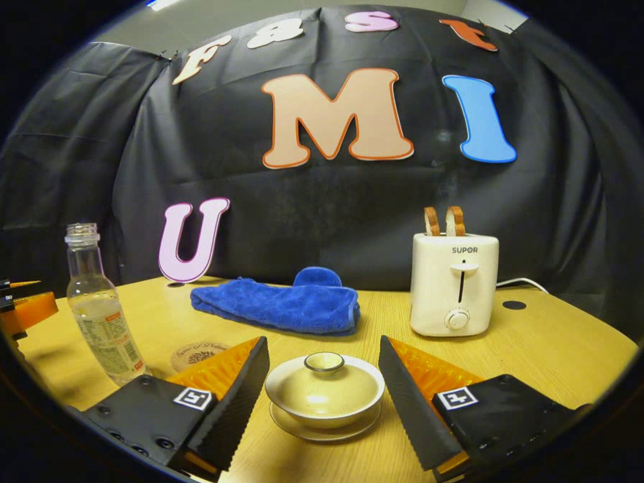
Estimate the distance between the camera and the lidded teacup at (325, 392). 127 mm
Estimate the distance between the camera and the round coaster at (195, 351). 253 mm
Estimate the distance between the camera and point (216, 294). 426 mm
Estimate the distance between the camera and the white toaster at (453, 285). 277 mm
